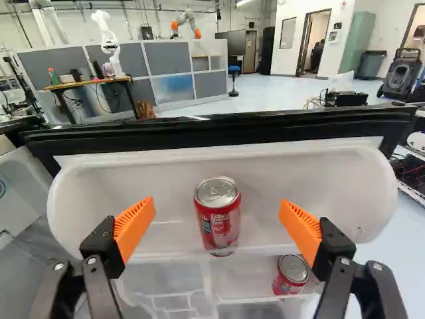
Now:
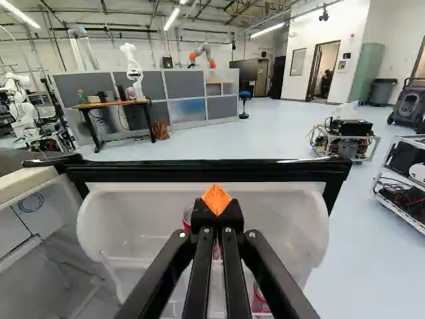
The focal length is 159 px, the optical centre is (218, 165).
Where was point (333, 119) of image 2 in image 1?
[329, 91]
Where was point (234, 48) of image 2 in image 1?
[219, 18]
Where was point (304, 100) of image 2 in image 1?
[294, 75]
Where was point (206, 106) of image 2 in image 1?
[194, 83]
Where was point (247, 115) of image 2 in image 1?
[237, 93]
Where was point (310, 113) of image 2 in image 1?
[300, 89]
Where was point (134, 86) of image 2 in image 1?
[111, 60]
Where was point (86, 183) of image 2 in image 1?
[55, 157]
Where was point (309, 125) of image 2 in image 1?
[302, 100]
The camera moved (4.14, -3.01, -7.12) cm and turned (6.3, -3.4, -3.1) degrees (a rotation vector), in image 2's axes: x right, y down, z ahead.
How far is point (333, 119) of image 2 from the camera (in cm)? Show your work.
Same point in image 1: (329, 91)
Lens distortion: small
Corrected for the turn = (329, 91) rotated by (-6.3, 3.4, 3.1) degrees = (342, 115)
Shift in x = 342 - 333 = 9 px, too small to triangulate
Estimated depth ≈ 183.0 cm
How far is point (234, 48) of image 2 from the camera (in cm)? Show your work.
Same point in image 1: (219, 18)
Lens distortion: small
Corrected for the turn = (219, 18) rotated by (-6.3, 3.4, 3.1) degrees = (235, 48)
Shift in x = 235 - 234 = 1 px, too small to triangulate
Estimated depth ≈ 731.2 cm
